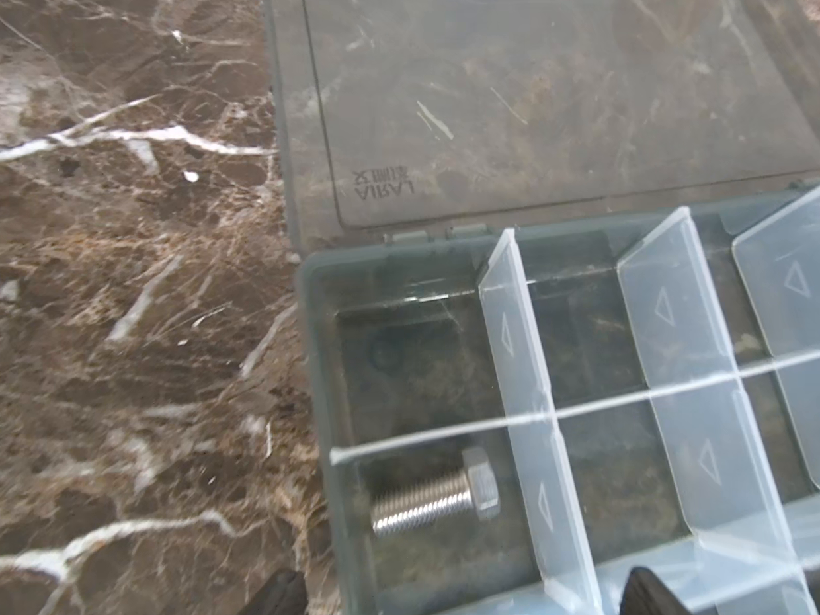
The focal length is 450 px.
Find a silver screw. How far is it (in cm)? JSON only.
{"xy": [463, 489], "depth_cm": 17.3}
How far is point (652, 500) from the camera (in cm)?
20.4
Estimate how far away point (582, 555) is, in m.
0.139
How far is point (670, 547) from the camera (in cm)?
19.5
